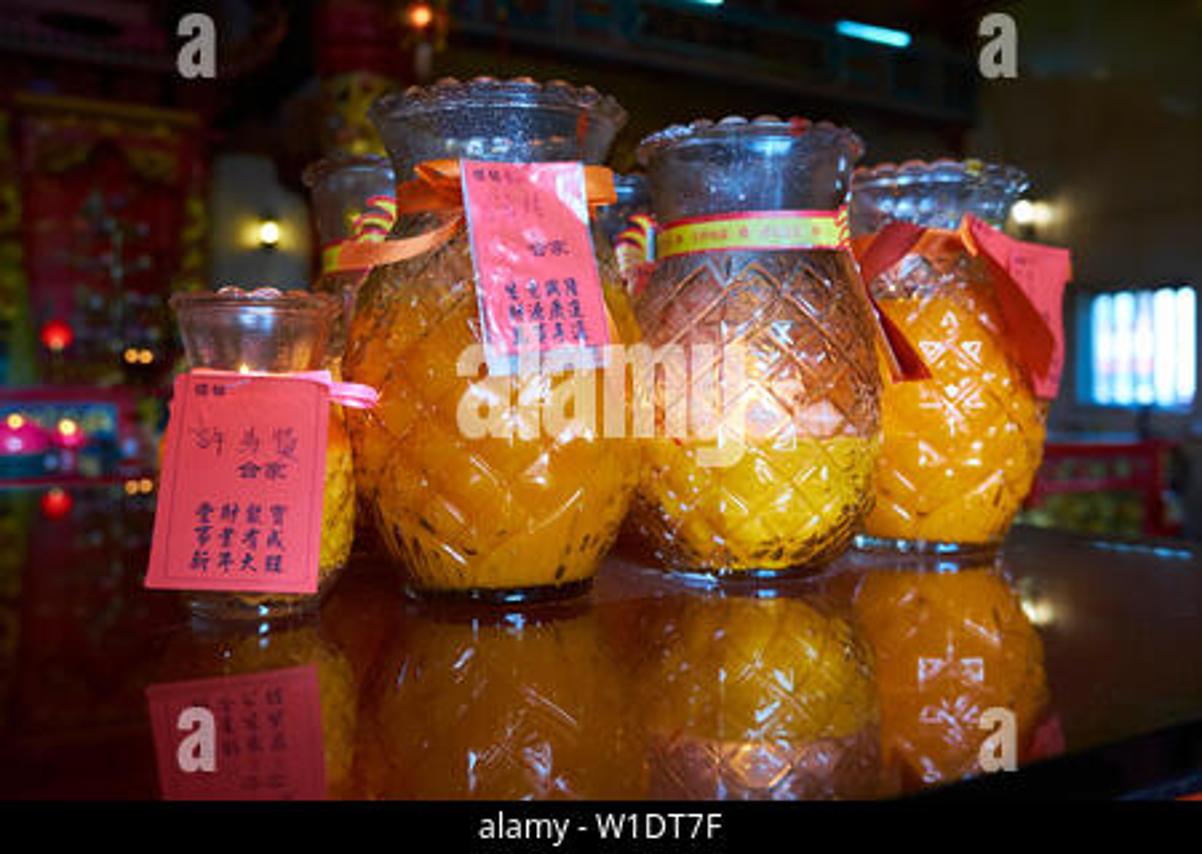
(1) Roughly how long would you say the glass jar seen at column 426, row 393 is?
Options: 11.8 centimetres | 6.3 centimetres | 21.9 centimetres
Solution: 21.9 centimetres
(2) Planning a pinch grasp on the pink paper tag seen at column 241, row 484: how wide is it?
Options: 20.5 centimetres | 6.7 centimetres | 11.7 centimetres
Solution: 6.7 centimetres
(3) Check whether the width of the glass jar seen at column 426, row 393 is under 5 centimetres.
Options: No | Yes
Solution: No
